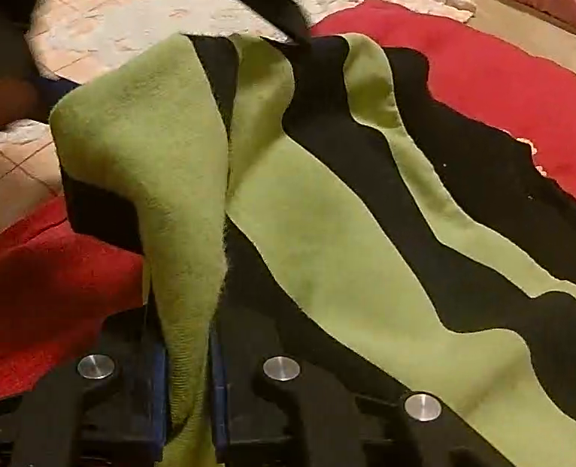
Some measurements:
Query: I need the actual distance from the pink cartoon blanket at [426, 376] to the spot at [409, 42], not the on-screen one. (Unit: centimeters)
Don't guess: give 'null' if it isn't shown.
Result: null
